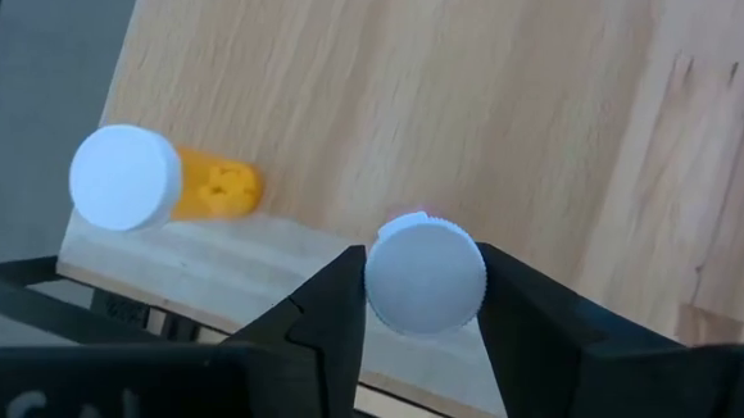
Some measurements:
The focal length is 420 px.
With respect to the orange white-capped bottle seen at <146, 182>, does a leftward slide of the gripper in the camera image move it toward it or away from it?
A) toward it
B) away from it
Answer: A
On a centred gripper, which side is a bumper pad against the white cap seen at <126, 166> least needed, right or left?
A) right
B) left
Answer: A
